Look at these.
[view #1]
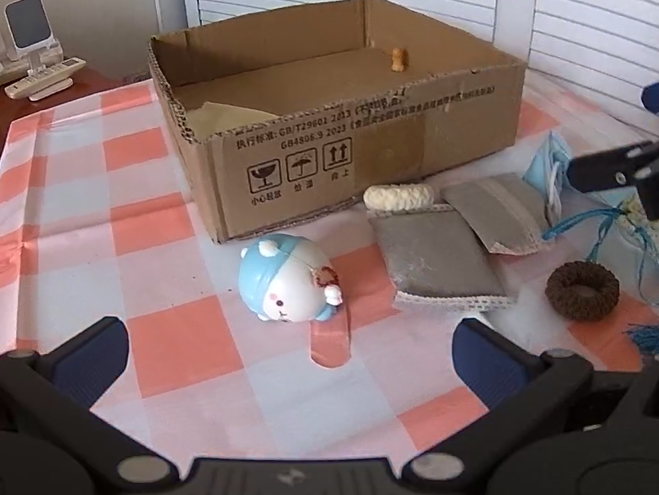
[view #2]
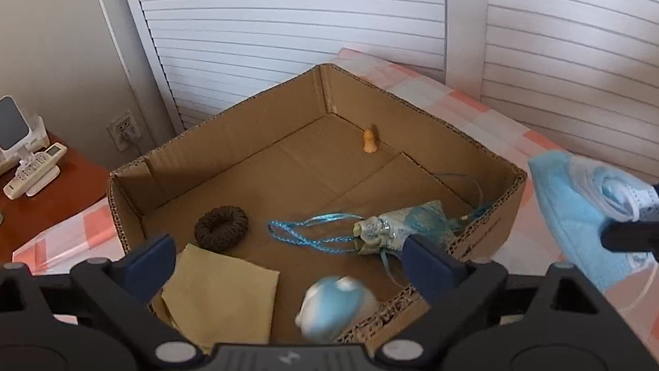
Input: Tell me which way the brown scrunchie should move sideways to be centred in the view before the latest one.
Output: Left.
